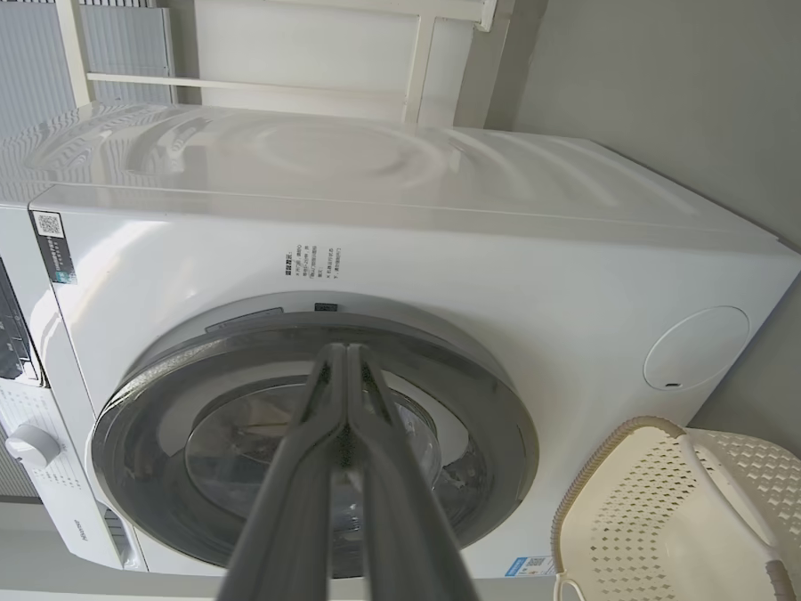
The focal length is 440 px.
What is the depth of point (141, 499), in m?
0.463
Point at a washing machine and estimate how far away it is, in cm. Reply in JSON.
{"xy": [165, 245], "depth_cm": 34.4}
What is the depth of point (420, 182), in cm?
42.7
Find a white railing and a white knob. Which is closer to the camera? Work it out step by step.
White railing: pixel (426, 4), depth ≈ 89.2 cm
White knob: pixel (31, 445), depth ≈ 45.4 cm
Depths: 45.4 < 89.2
Answer: white knob
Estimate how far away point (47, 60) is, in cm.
92.9
